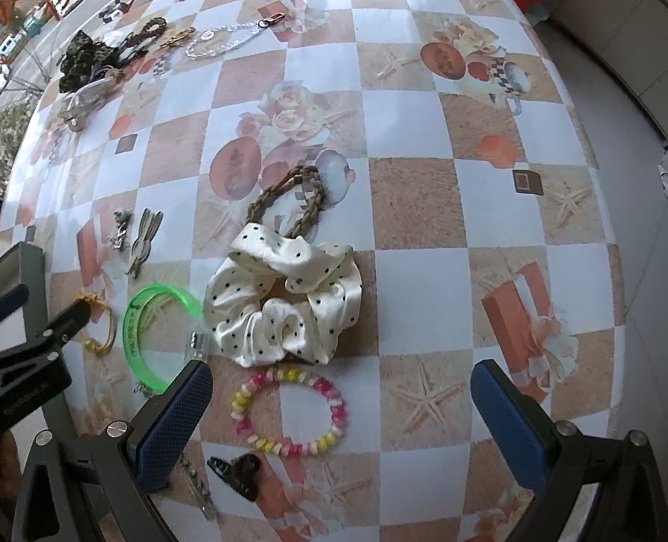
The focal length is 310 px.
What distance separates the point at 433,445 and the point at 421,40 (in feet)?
1.112

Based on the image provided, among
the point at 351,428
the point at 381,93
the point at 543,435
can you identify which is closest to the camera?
the point at 543,435

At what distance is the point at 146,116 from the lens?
23.1 cm

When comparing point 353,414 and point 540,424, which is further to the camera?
point 353,414

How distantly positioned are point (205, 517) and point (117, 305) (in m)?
0.189

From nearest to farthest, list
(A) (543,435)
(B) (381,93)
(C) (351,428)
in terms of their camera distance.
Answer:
1. (A) (543,435)
2. (C) (351,428)
3. (B) (381,93)

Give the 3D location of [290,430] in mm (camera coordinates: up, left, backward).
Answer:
(-105, 29, -181)

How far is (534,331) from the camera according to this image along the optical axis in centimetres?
17.5

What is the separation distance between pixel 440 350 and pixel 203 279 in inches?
6.53

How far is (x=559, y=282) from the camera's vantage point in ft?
0.580

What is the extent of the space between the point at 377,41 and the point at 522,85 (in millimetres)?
141

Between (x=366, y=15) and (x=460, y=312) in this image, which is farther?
(x=366, y=15)

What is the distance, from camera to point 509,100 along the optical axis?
20.2cm

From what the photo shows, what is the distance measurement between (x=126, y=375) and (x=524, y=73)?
441 mm

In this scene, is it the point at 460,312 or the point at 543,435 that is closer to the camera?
the point at 543,435

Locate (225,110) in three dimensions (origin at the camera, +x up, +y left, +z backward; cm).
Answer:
(13.6, 9.2, -22.2)

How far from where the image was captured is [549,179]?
188mm

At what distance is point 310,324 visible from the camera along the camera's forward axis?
0.158 meters

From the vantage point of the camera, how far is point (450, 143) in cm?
20.1

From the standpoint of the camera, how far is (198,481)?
0.178 m

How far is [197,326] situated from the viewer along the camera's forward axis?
0.195 meters

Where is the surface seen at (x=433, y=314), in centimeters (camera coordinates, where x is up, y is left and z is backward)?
(-2.8, -6.3, -18.6)

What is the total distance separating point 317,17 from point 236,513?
0.457m
